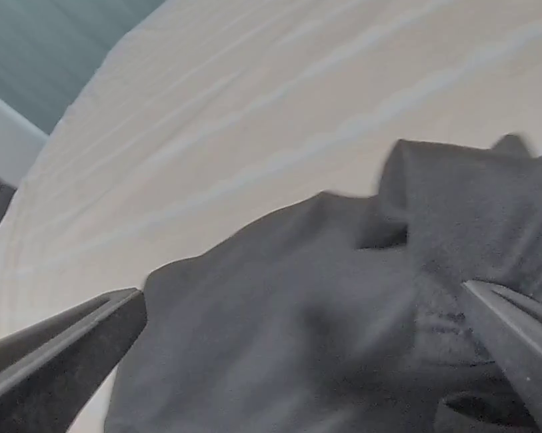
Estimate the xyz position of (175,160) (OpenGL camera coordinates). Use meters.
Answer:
(-0.093, 0.052, -0.328)

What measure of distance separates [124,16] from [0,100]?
123.0cm

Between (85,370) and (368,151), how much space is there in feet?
0.530

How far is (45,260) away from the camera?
1.440 ft

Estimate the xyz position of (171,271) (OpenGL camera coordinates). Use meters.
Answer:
(-0.063, -0.036, -0.222)

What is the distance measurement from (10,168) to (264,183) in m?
2.428

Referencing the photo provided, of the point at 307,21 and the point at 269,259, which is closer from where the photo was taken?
the point at 269,259

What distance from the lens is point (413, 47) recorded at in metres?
0.194

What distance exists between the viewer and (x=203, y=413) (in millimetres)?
154

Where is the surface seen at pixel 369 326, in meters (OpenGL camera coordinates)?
(0.036, -0.042, -0.127)

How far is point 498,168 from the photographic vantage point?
0.388 feet

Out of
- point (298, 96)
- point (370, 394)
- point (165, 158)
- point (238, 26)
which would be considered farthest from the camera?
point (238, 26)

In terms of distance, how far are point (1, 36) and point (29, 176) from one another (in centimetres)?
140.6

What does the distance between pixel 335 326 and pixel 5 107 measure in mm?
2667

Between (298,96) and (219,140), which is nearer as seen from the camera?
(298,96)

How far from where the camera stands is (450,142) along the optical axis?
0.152 metres

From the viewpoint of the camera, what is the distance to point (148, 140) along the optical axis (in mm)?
406

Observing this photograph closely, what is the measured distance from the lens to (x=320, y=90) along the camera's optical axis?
0.774 ft

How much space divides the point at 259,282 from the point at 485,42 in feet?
0.590

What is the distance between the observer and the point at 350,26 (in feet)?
0.819

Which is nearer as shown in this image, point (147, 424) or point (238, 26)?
point (147, 424)

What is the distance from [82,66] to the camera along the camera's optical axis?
1712 mm

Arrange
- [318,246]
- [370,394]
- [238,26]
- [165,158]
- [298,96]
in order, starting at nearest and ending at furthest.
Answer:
[370,394] < [318,246] < [298,96] < [165,158] < [238,26]
